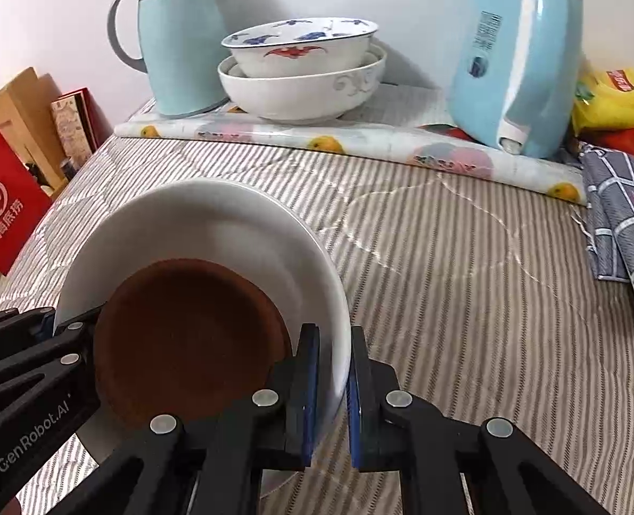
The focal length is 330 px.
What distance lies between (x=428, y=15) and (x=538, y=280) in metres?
0.35

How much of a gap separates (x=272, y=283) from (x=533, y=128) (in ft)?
0.96

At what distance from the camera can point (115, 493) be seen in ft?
0.15

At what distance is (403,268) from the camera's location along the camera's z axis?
243 mm

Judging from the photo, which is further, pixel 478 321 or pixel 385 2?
pixel 385 2

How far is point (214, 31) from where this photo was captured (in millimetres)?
341

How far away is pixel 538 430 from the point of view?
0.16m

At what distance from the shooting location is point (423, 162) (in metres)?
0.29

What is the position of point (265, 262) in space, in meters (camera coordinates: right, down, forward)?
(-0.022, 0.002, 0.140)

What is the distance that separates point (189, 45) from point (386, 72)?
0.907 feet

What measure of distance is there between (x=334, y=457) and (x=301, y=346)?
118 millimetres

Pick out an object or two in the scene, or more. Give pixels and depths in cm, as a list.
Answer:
- stacked bowls (302, 69): 28.0 cm

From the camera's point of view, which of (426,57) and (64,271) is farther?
(426,57)

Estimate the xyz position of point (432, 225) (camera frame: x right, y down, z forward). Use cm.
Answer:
(9.7, -2.7, 26.4)

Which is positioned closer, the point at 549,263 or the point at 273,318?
the point at 273,318

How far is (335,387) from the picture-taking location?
92mm

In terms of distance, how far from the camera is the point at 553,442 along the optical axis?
0.15m

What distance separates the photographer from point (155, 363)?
106 millimetres
